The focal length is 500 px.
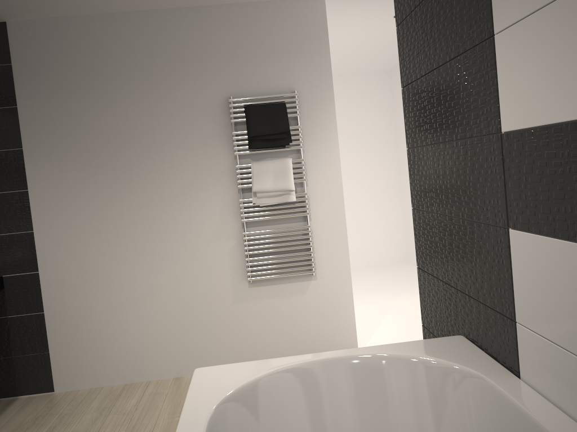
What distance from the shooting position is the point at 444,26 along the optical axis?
1763 millimetres

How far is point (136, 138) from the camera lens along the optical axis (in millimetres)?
3389

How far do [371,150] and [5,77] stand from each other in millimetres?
4391

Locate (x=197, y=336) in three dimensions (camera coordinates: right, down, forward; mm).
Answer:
(-635, 954, 3486)

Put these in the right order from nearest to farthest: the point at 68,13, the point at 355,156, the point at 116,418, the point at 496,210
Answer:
the point at 496,210, the point at 116,418, the point at 68,13, the point at 355,156

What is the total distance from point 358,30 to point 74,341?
3.37 metres

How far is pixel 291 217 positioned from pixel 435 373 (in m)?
1.94

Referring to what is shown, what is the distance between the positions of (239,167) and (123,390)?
169 cm

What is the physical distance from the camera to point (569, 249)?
1.18 metres

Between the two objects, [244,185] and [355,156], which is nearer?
[244,185]

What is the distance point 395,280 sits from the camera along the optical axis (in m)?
5.70

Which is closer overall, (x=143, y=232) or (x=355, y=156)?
(x=143, y=232)

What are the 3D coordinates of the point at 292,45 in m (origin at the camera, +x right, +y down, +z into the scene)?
(0.03, -1.06, 3.43)

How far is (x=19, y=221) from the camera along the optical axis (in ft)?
11.0

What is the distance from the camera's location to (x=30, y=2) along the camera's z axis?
302 cm

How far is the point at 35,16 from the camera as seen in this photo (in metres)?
3.27

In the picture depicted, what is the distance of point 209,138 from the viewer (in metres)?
3.42

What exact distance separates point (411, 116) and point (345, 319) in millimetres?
1817

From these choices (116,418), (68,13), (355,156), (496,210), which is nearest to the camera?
(496,210)

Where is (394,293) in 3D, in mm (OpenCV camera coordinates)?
(1089, 968, 5150)

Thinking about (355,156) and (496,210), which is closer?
(496,210)

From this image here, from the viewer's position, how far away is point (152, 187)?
3412 mm

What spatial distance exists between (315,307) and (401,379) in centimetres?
183
